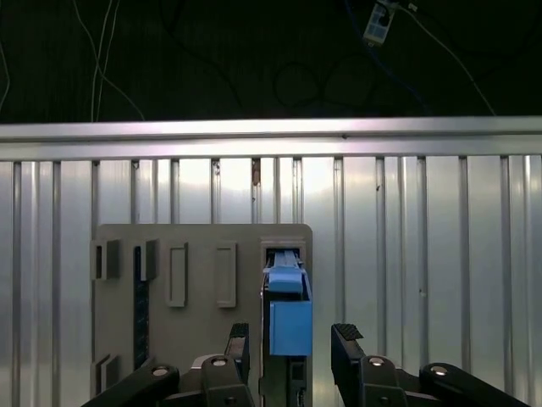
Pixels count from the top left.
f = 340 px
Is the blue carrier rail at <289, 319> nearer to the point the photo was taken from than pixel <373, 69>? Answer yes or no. yes
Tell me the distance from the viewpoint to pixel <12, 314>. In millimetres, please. It's roughly 328 millimetres from the lens.
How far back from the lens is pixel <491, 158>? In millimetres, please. About 321 millimetres from the camera.
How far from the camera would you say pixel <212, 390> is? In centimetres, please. Roughly 9.8 centimetres.
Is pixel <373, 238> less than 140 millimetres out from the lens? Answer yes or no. no
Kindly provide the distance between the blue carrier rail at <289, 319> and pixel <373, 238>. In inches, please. The distance is about 7.2 inches.
